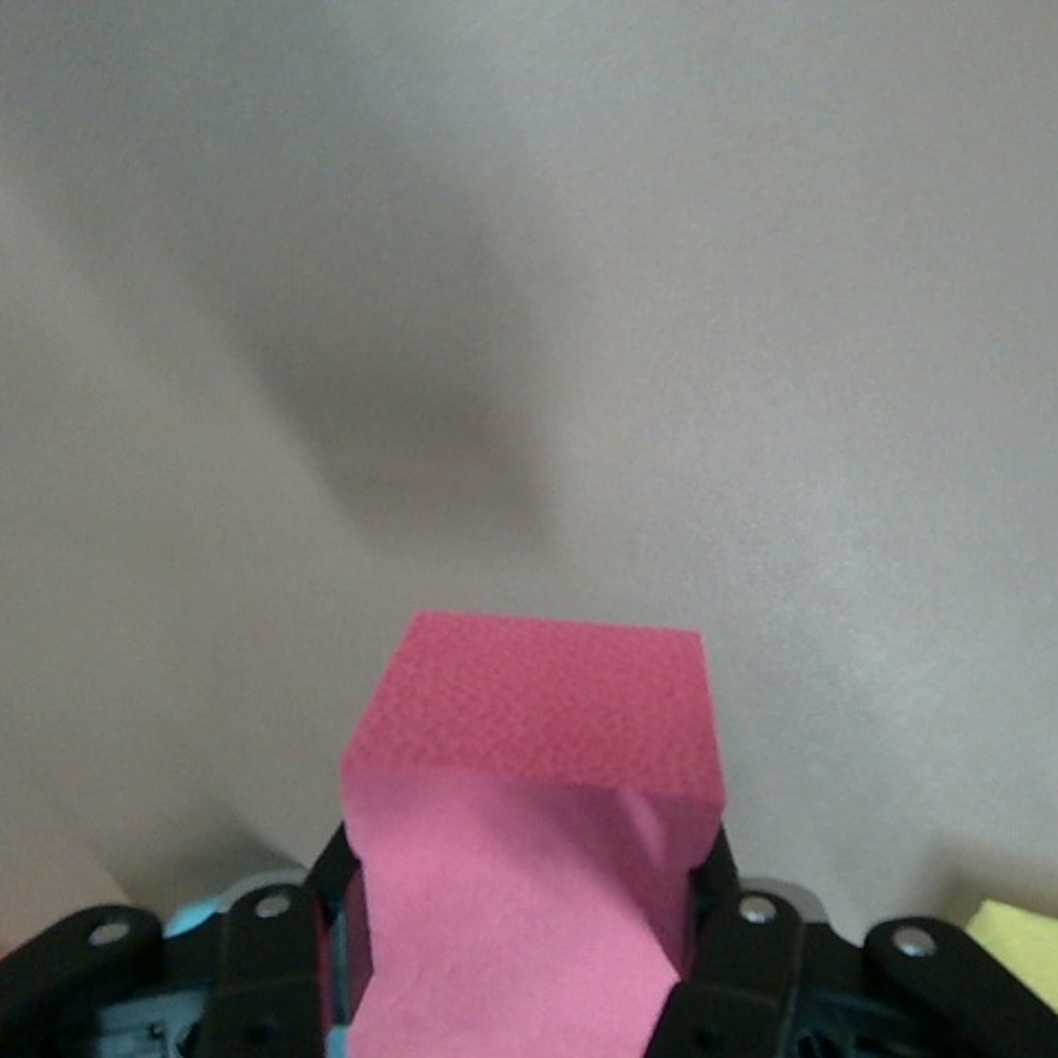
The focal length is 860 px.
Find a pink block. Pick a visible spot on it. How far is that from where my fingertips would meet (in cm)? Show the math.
Where the fingertips would meet: pixel (537, 861), depth: about 16.4 cm
Pink block: pixel (532, 765), depth: about 12.8 cm
Forward = object depth - fingertip depth = 12.8 - 16.4 = -3.6 cm
Right of the fingertips: about 0.2 cm
Down from the fingertips: about -2.8 cm
Distance = sqrt(forward^2 + right^2 + down^2) = sqrt((-3.6)^2 + 0.2^2 + (-2.8)^2) = 4.6 cm
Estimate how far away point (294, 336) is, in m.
0.266
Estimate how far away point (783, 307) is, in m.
0.262
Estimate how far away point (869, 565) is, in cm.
29.0
